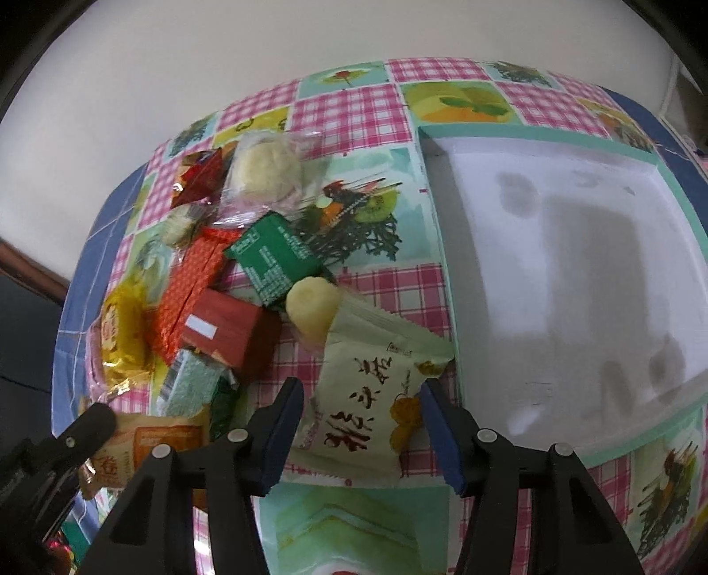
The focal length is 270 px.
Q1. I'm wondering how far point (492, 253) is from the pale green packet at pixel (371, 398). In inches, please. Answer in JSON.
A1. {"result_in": 4.5}

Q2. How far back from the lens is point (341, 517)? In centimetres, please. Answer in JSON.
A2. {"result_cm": 12.1}

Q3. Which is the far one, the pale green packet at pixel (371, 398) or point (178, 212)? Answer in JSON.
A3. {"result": "point (178, 212)"}

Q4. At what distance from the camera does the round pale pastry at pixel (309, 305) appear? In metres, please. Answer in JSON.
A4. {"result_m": 0.132}

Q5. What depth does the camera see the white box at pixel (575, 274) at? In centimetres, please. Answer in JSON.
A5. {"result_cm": 13.4}

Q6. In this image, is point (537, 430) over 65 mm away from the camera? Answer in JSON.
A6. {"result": true}

